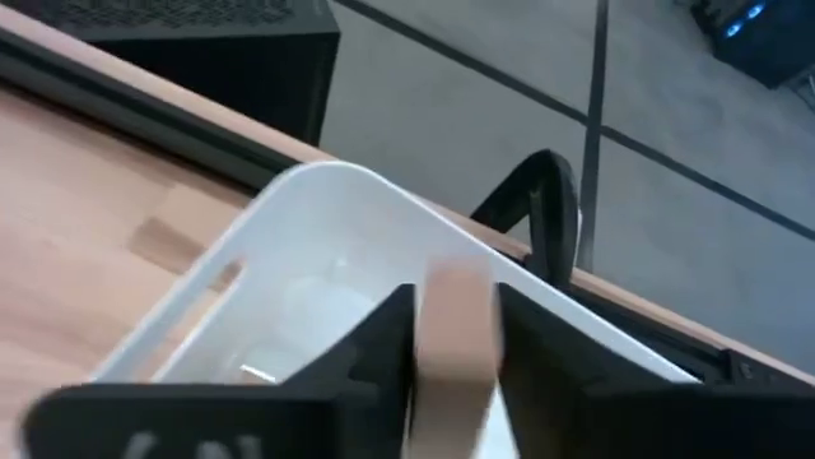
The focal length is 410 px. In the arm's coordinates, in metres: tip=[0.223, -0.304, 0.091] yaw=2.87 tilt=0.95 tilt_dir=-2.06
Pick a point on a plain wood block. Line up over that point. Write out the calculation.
Plain wood block: at (457, 320)
Going straight down, the gripper lands at: (453, 301)
Error right in the image ≈ -0.008 m
Error up in the image ≈ -0.014 m
Image right, in the arm's axes = (cos(yaw), sin(yaw)) = (cos(2.87), sin(2.87)) = (-0.963, 0.268)
Image up, in the arm's axes = (-sin(yaw), cos(yaw)) = (-0.268, -0.963)
Move = error right * image right + error up * image up = -0.008 * (-0.963, 0.268) + (-0.014) * (-0.268, -0.963) = (0.011, 0.011) m
Goal = tip + move = (0.223, -0.304) + (0.011, 0.011) = (0.234, -0.293) m
Length of the move = sqrt(0.011^2 + 0.011^2) = 0.016 m
Lined up before the move (within 0.02 m)? 0.016 < 0.02, so yes
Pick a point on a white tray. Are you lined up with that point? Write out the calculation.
White tray: at (320, 211)
Going straight down, the gripper lands at: (453, 301)
Error right in the image ≈ -0.036 m
Error up in the image ≈ 0.041 m
Image right, in the arm's axes = (cos(yaw), sin(yaw)) = (cos(2.87), sin(2.87)) = (-0.963, 0.268)
Image up, in the arm's axes = (-sin(yaw), cos(yaw)) = (-0.268, -0.963)
Move = error right * image right + error up * image up = -0.036 * (-0.963, 0.268) + 0.041 * (-0.268, -0.963) = (0.024, -0.049) m
Goal = tip + move = (0.223, -0.304) + (0.024, -0.049) = (0.247, -0.353) m
Length of the move = sqrt(0.024^2 + (-0.049)^2) = 0.055 m
Lined up (within 0.02 m)? 0.055 >= 0.02, so no
